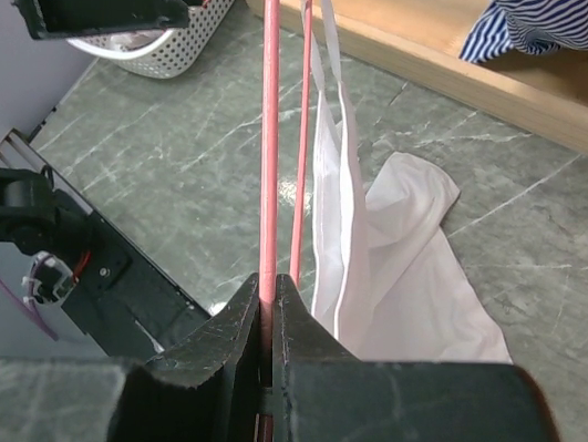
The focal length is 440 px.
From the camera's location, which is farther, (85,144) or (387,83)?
(85,144)

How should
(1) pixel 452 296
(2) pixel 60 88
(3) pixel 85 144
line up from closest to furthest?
1. (1) pixel 452 296
2. (3) pixel 85 144
3. (2) pixel 60 88

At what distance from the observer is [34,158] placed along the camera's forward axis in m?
0.713

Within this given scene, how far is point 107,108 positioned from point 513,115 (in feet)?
1.927

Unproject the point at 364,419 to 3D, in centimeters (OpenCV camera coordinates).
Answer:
(0.5, 1.4, 3.1)

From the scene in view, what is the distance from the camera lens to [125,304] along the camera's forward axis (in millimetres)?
555

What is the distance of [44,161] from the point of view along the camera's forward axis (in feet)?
2.306

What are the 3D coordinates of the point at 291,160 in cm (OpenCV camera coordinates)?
(-0.3, -7.7, 55.3)

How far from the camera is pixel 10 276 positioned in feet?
2.096

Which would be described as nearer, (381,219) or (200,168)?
(381,219)

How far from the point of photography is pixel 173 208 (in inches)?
23.12

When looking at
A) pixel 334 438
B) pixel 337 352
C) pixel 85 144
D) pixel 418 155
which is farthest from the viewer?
pixel 85 144

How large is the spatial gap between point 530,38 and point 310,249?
0.300 m

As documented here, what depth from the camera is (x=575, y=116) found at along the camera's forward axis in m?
0.411

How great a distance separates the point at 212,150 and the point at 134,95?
19.3 centimetres

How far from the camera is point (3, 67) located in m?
0.697

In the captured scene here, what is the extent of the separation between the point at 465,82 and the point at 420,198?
0.444ft

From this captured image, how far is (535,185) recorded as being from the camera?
450mm

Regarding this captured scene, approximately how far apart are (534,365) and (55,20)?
1.503 ft

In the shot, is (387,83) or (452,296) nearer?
(452,296)

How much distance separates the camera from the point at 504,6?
0.308 meters

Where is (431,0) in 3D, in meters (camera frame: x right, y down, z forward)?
(0.176, -0.282, 0.561)

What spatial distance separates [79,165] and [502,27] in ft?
2.012
